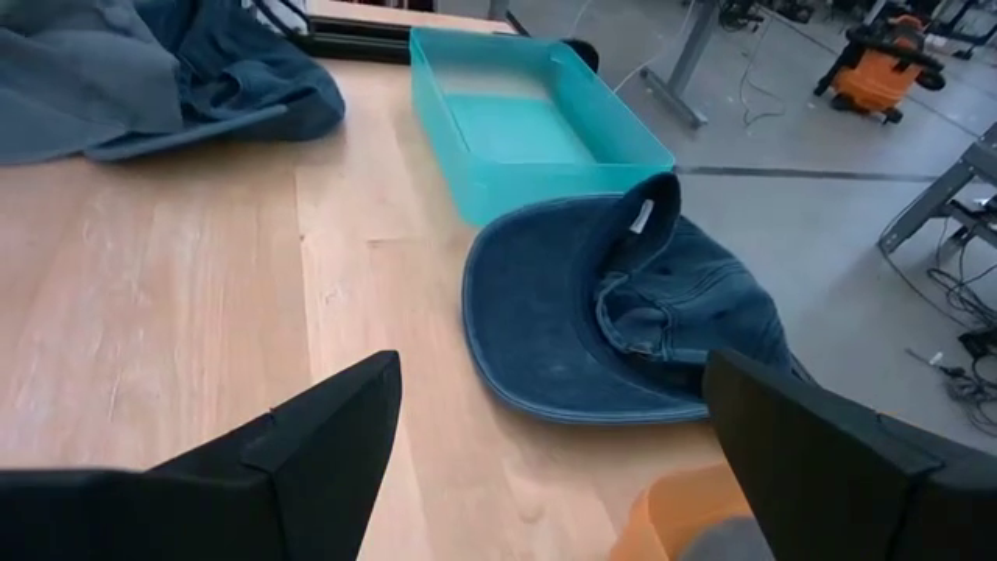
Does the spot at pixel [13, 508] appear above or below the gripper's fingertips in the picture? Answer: Below.
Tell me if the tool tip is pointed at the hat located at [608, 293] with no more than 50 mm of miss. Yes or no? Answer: No.
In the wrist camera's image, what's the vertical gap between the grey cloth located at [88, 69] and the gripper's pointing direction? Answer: 74 mm up.
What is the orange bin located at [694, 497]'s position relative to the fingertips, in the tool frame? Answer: 76 mm right, 113 mm down and 82 mm forward.
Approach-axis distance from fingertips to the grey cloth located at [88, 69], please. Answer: 288 mm.
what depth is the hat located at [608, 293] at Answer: 362 mm.
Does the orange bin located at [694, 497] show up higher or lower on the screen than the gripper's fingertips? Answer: Lower.
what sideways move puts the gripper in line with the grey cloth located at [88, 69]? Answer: 304 mm left.
